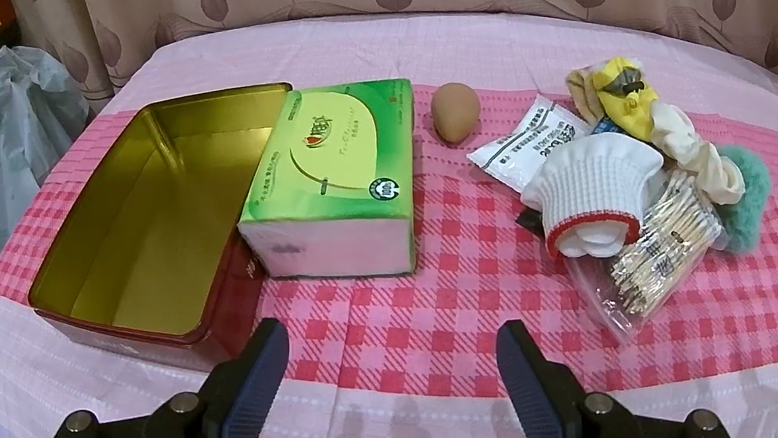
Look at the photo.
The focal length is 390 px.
which nearer the white snack packet vs the green box = the green box
breadth of the green box = 9.0 centimeters
distance between the green box located at (328, 202) and the brown egg located at (455, 101) = 15.8 centimeters
